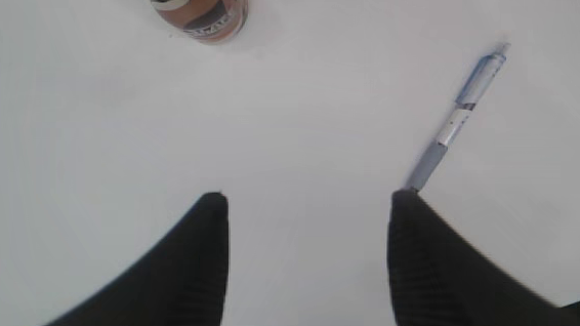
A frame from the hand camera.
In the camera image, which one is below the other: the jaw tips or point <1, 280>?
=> Point <1, 280> appears below the jaw tips in the camera image.
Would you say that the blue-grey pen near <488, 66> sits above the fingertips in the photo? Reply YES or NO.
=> YES.
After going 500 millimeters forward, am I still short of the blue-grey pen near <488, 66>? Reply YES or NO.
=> NO
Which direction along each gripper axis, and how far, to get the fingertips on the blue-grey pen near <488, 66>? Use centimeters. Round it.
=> Shift 14 centimeters to the right, 5 centimeters down and 27 centimeters forward.
